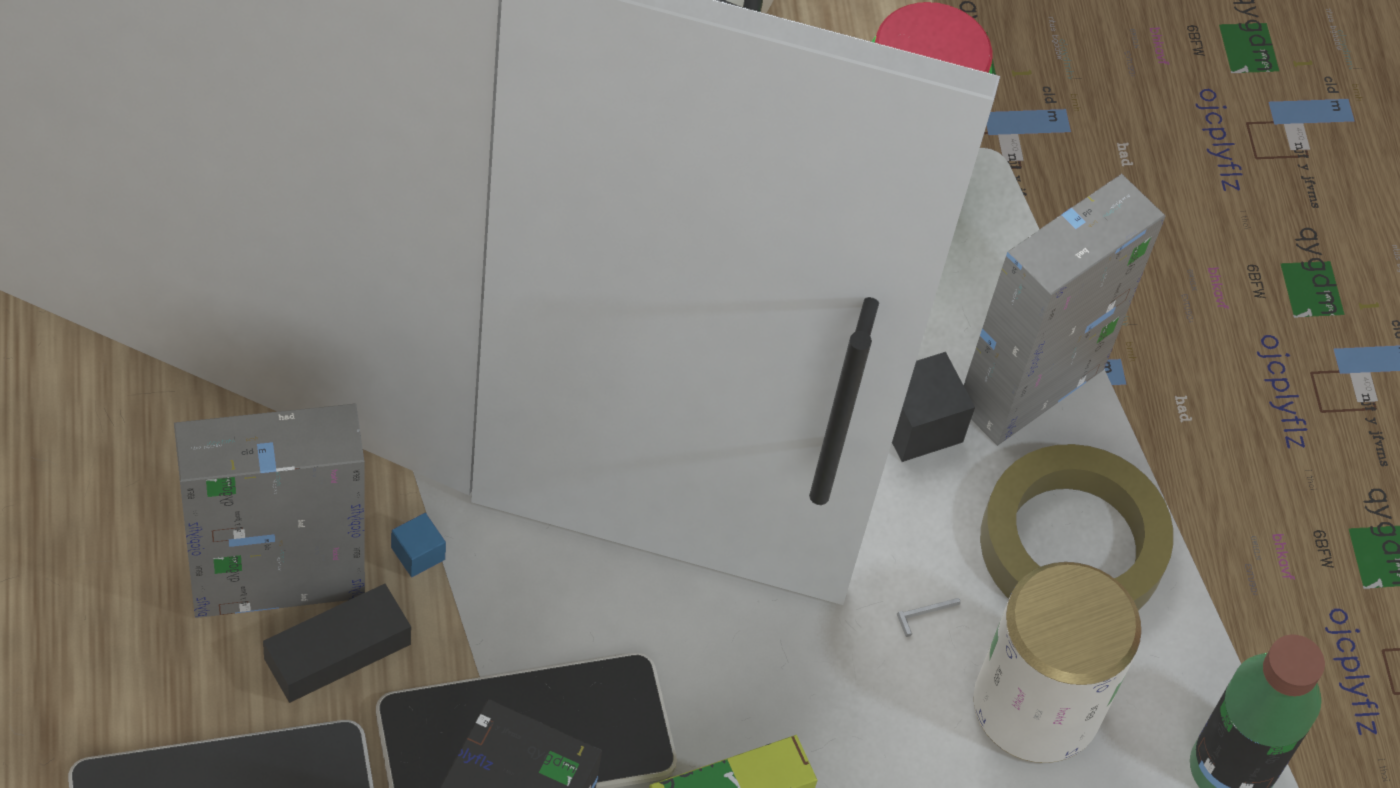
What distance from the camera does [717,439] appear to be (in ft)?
5.219

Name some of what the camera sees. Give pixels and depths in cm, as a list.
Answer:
- box (1060,307): 166.1 cm
- block (418,544): 167.9 cm

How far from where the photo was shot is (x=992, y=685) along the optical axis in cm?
163.7

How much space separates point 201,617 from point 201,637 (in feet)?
0.041

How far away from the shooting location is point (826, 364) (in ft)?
4.931

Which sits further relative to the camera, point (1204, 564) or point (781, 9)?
point (1204, 564)

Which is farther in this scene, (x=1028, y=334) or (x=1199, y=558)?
(x=1199, y=558)

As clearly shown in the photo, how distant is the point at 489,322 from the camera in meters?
1.552

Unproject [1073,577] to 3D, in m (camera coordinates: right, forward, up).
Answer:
(0.203, 1.608, -0.100)

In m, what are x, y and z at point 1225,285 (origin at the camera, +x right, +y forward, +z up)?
(0.534, 3.008, 0.110)

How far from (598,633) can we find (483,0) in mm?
469

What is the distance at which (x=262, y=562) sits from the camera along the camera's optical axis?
162.5cm

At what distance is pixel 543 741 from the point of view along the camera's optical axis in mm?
1484

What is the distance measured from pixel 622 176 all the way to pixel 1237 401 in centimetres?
163.0

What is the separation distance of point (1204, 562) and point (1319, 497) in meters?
0.144

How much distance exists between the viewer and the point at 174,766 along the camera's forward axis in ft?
5.285

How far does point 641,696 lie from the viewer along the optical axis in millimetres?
1659

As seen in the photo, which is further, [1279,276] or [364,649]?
[1279,276]
